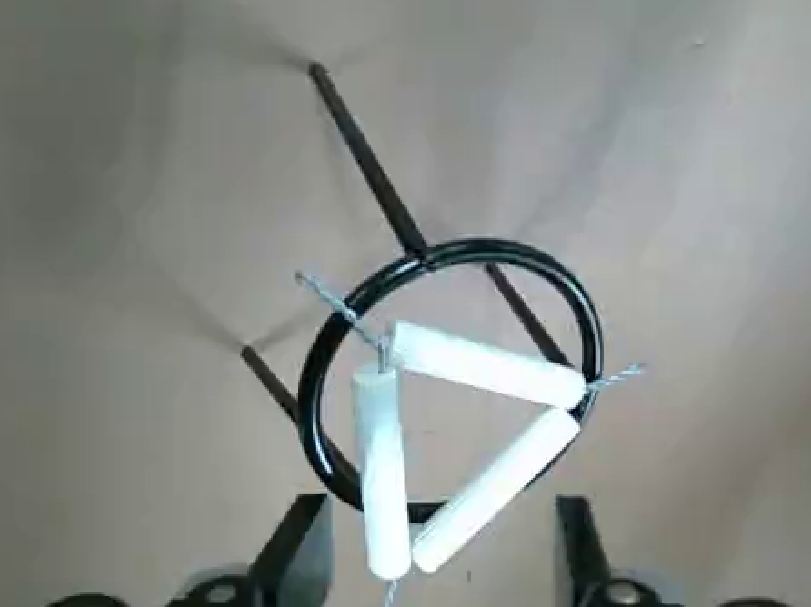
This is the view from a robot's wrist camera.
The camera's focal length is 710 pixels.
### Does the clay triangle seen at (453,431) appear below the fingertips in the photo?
No.

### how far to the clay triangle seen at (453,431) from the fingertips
Approximately 191 mm.

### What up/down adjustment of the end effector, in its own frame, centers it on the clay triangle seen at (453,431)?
37 mm down.

